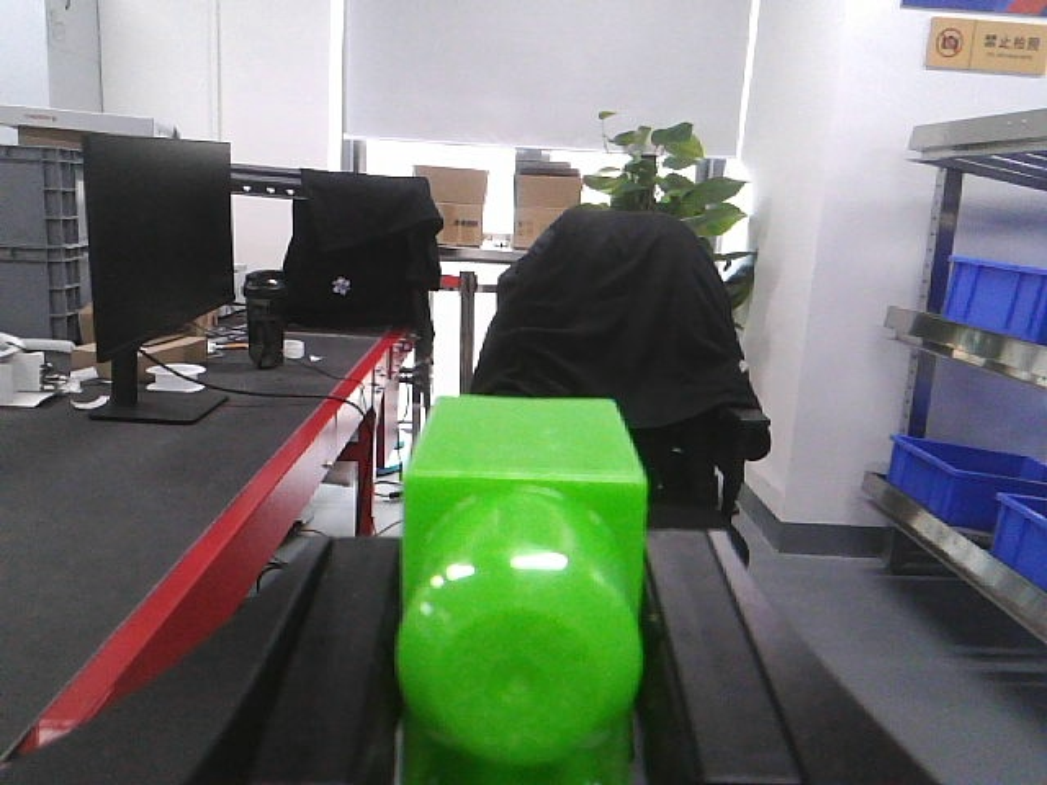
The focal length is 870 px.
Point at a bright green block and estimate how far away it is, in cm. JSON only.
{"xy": [525, 489], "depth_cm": 9.6}
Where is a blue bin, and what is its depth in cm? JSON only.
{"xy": [1020, 540], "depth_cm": 191.4}
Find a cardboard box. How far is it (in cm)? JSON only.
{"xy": [187, 347], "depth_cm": 175.9}
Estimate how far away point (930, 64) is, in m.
2.38
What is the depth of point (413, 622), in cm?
8.9
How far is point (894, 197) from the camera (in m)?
2.44
